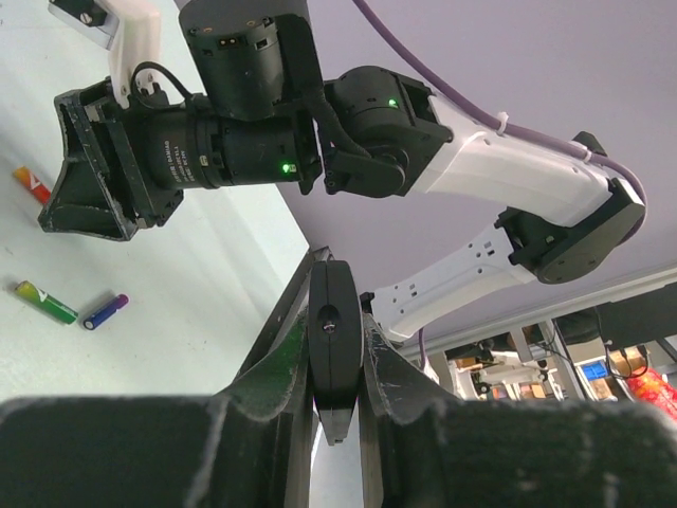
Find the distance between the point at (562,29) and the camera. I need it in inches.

24.9 inches

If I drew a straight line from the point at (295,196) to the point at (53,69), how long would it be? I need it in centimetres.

48.8 centimetres

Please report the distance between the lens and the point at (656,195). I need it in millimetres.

719 millimetres

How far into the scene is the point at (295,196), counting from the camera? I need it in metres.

0.835 metres

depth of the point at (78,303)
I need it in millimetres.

324 millimetres

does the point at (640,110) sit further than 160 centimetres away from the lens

No

